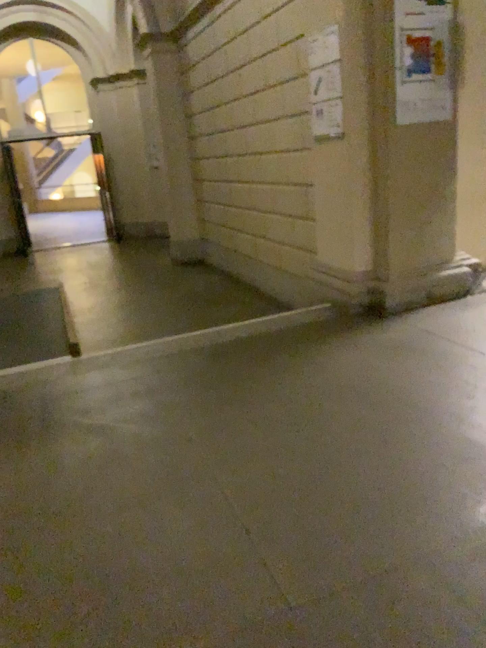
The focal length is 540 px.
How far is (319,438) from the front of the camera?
2213 mm

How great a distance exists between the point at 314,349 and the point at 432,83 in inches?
73.2

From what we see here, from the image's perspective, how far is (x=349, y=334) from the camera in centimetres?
334

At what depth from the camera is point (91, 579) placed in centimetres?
159

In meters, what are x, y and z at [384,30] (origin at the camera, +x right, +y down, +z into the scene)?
(0.88, -1.77, 3.36)

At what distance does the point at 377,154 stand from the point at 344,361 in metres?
1.48

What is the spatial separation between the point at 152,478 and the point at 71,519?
0.32m

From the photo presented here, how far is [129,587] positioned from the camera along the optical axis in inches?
60.7

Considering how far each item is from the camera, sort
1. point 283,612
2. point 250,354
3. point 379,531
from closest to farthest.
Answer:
point 283,612 < point 379,531 < point 250,354

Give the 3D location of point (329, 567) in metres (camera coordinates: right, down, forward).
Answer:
(0.25, 0.71, 1.54)

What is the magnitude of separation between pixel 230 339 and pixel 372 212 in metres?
1.29

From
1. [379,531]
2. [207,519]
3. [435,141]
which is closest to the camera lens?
[379,531]

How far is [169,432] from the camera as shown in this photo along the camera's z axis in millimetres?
2381

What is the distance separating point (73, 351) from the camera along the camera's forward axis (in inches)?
149

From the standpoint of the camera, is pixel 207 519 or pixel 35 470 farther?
pixel 35 470

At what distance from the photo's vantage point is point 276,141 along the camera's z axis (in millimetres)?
4910

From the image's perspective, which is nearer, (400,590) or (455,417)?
(400,590)

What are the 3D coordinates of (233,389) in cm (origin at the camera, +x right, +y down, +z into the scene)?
(-5, 37, 274)

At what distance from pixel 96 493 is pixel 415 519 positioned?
1117mm

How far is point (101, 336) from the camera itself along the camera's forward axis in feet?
13.8

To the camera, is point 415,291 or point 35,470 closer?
point 35,470

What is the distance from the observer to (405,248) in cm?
368

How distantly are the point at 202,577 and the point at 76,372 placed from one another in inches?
73.1
